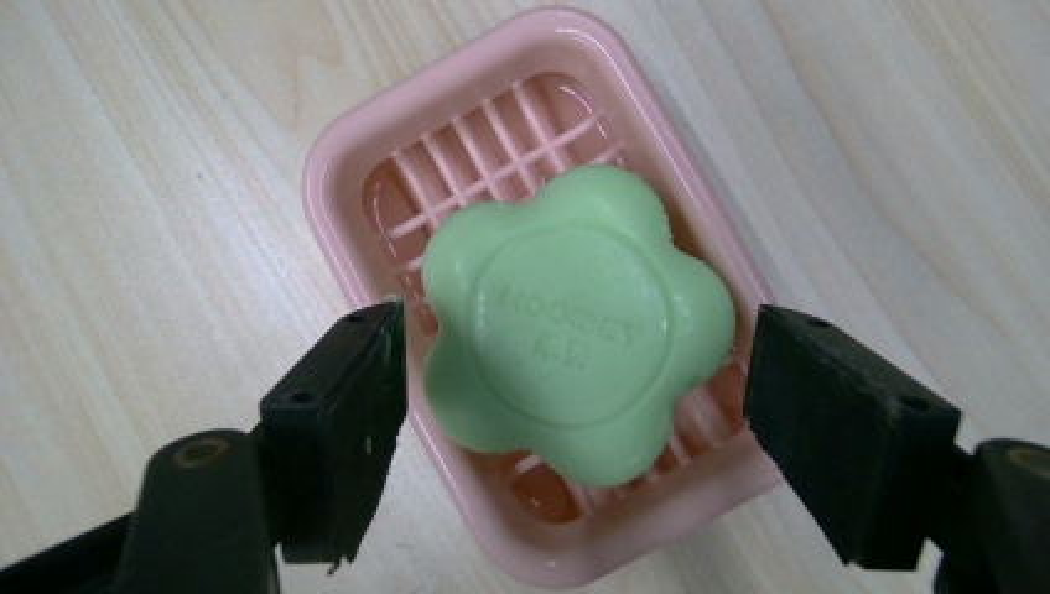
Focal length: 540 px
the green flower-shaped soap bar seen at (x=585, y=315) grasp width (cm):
5.7
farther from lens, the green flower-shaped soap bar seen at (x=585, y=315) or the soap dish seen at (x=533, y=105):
soap dish
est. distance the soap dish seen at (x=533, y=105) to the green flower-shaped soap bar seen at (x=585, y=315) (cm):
6.2
